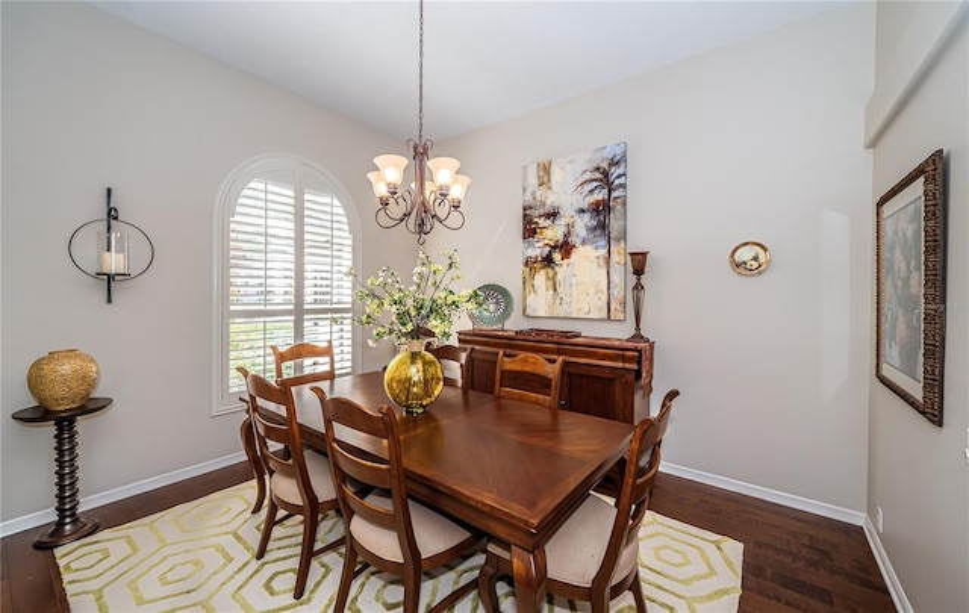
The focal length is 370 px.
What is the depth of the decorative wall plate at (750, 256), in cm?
261.7
